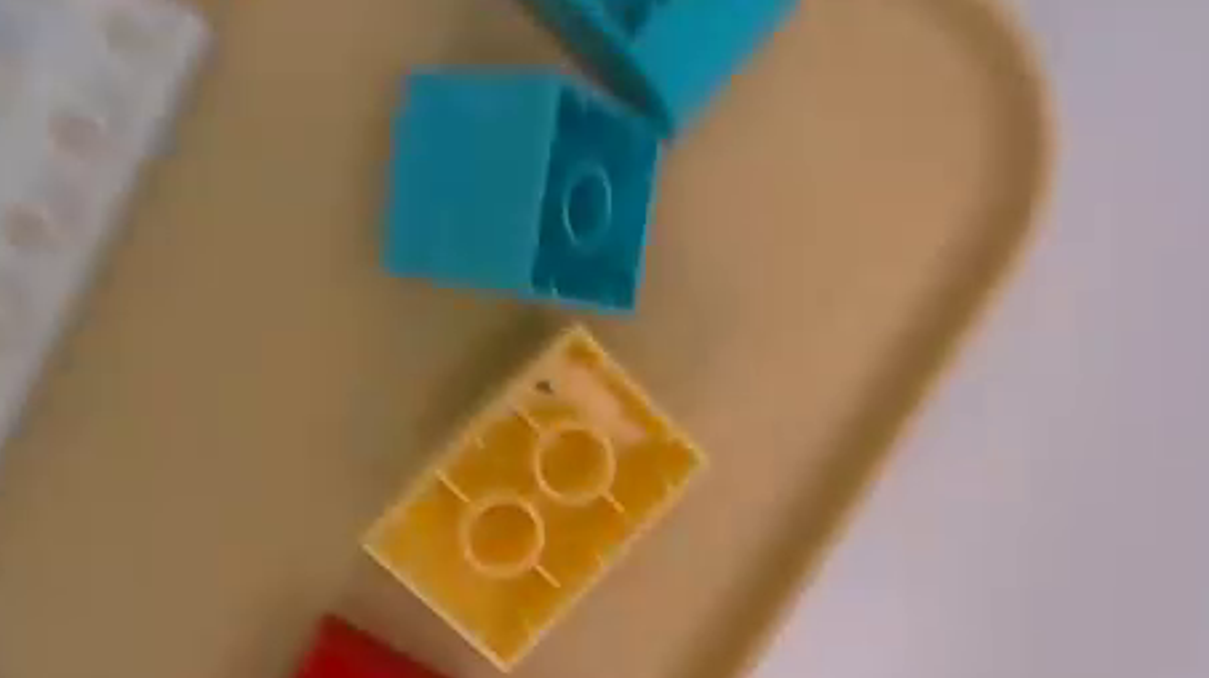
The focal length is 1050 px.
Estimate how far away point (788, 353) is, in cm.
19.3
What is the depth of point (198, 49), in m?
0.158
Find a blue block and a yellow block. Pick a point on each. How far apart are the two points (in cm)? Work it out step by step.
Blue block: at (524, 177), depth ≈ 15.2 cm
Yellow block: at (569, 465), depth ≈ 16.8 cm
Difference in the image plane ≈ 4.2 cm
Depth difference = 16.8 - 15.2 = 1.6 cm
Distance = sqrt(difference in the image plane^2 + depth difference^2) = sqrt(4.2^2 + 1.6^2) = 4.5 cm
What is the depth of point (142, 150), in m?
0.158
